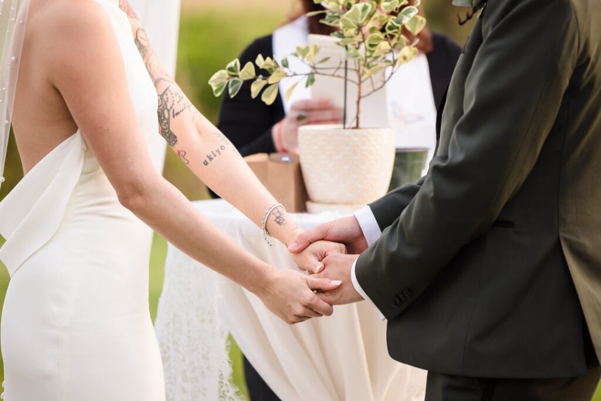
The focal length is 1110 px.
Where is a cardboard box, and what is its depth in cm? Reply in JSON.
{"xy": [281, 178], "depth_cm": 201.7}
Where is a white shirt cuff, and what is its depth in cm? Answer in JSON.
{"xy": [361, 290], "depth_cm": 154.4}
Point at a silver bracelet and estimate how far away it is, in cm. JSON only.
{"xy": [265, 223], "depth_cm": 185.5}
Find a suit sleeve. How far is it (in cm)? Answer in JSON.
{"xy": [394, 204], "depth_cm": 166.3}
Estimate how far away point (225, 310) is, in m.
2.006
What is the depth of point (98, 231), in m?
1.549
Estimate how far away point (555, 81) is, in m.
1.375
